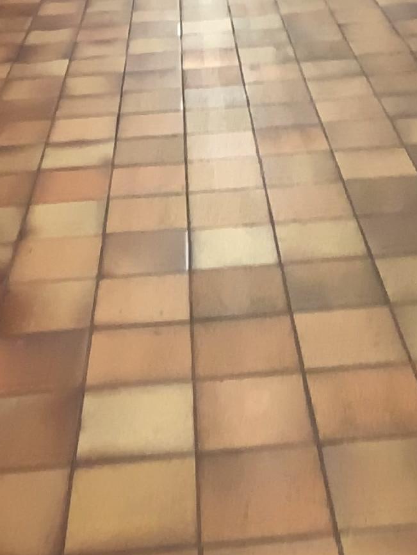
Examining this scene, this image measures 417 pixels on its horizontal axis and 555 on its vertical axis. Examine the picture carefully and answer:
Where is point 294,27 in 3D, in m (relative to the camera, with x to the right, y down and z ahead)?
(0.40, -1.17, 4.72)

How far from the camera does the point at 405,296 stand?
8.53 feet

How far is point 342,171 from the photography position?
10.8ft

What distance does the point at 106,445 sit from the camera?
2157 mm

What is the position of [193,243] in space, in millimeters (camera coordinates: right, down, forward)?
(-42, -97, 2910)

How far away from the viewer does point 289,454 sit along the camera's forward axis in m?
2.10

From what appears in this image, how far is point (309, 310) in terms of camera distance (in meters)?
2.57

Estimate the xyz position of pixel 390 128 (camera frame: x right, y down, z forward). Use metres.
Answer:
(0.65, -0.53, 3.60)

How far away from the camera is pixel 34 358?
8.07 ft

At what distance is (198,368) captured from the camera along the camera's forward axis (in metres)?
2.38

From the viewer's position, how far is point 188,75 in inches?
166

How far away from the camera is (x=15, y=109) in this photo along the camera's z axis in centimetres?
399
